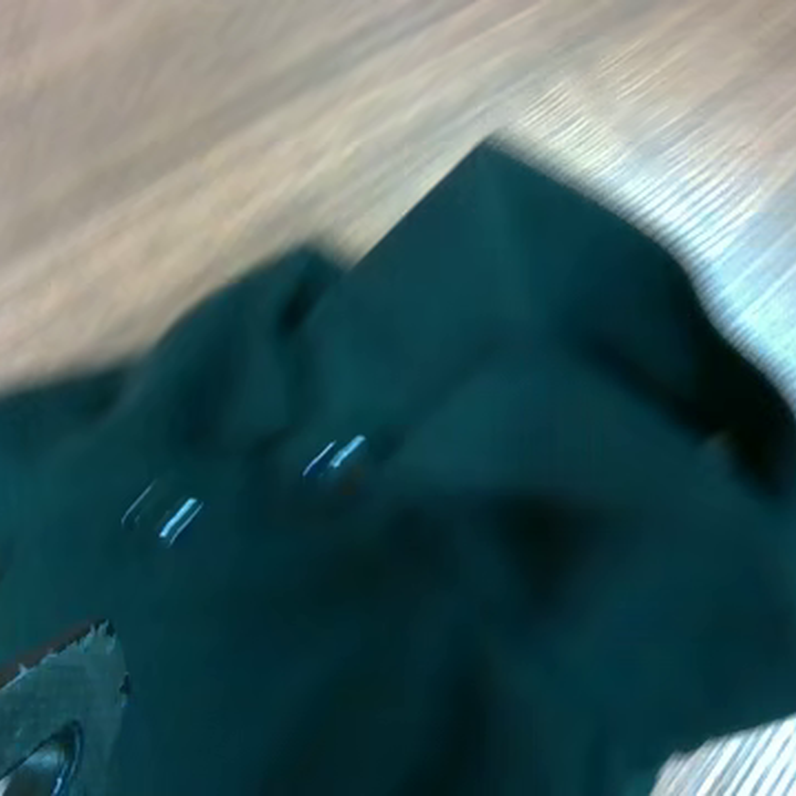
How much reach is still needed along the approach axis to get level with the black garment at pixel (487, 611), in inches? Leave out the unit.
4.0

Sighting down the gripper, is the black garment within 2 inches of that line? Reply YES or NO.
NO

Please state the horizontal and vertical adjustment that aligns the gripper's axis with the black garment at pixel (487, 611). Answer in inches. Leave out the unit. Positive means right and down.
[0.2, 3.4]

